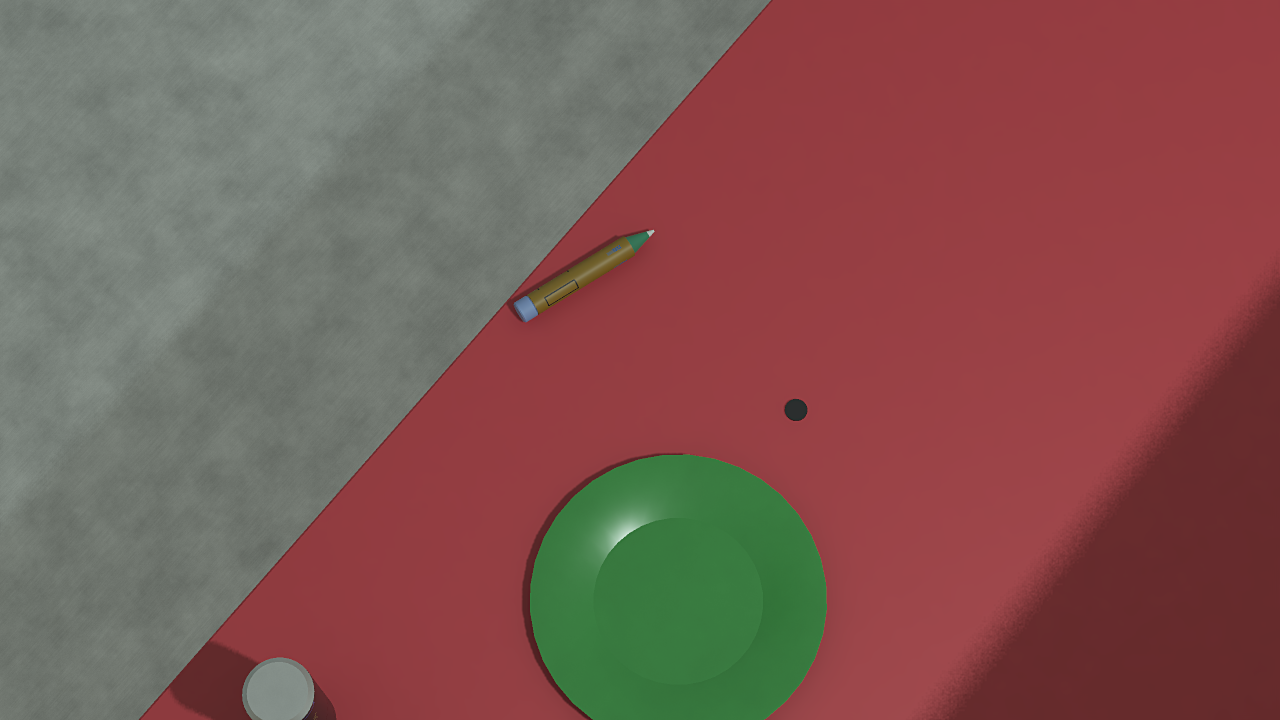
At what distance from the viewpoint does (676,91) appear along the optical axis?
2.818 m

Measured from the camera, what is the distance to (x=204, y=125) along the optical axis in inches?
110.71

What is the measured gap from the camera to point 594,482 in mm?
1970

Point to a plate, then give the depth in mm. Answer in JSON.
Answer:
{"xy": [678, 594], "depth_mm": 1952}

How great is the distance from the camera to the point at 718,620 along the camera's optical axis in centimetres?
194.6

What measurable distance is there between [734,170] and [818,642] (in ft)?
1.343

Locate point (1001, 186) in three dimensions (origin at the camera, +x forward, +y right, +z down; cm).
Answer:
(205.9, 30.3, -14.5)

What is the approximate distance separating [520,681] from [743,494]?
0.231 m

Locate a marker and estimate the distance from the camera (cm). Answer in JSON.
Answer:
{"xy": [580, 275], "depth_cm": 202.0}

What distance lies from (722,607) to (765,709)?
90 mm

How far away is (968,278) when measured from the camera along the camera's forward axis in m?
2.035

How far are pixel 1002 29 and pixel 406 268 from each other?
887 millimetres

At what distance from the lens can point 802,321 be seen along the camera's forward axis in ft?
6.643

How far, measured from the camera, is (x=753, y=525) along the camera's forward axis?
1.963 metres

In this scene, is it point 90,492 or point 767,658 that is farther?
point 90,492

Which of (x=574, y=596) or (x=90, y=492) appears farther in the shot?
(x=90, y=492)

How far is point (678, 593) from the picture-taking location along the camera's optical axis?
1.953 metres

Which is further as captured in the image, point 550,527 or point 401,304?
point 401,304

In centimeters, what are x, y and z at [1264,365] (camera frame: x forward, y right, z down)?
(200.9, 51.0, 0.4)
